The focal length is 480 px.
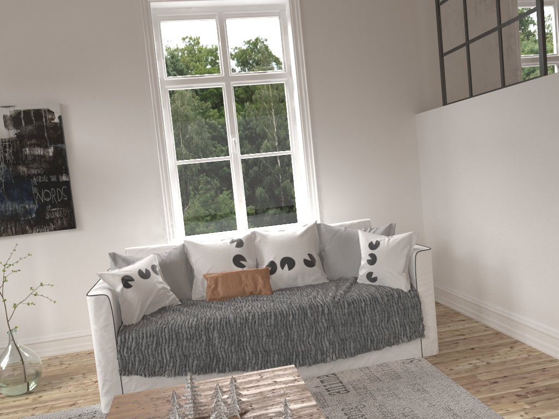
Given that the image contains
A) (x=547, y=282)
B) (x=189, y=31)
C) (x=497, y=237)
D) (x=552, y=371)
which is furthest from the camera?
(x=189, y=31)

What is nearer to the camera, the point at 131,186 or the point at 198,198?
the point at 131,186

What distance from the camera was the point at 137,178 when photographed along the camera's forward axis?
3608 millimetres

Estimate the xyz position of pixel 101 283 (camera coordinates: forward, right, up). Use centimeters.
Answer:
(275, -101, -42)

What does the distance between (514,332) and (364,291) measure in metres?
1.02

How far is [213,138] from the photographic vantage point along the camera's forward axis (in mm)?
3902

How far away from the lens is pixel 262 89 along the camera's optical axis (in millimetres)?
3955

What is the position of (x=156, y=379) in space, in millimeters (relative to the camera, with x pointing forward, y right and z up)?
(2580, -656, -906)

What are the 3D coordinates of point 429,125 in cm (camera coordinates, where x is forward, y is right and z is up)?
(379, 117, 66)

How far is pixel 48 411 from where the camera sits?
2.64m

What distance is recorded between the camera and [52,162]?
11.3 feet

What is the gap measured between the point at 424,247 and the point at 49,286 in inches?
104

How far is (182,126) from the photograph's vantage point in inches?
152

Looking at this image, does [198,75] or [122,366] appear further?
[198,75]

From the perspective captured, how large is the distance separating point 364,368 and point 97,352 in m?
1.47

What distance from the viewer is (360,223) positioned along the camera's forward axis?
341 centimetres

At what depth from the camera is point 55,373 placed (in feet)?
10.4

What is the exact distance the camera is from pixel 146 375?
99.7 inches

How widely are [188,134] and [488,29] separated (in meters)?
2.28

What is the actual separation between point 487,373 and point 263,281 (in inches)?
52.3

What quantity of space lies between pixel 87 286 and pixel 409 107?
9.46 feet

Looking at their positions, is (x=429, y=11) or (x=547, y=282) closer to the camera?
(x=547, y=282)

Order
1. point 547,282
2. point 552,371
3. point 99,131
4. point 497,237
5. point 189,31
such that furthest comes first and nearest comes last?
point 189,31
point 99,131
point 497,237
point 547,282
point 552,371
